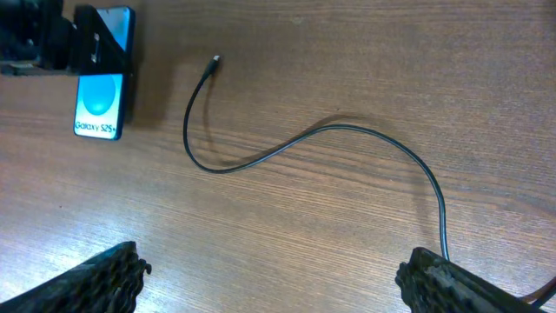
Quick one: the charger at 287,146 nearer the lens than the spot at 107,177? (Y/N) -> Y
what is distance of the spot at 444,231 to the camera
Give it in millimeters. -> Approximately 256 millimeters
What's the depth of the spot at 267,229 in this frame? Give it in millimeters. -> Approximately 307 millimeters
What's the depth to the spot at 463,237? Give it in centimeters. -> Approximately 25.4 centimeters
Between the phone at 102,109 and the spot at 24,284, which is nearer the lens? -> The phone at 102,109
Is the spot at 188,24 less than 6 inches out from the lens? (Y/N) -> N
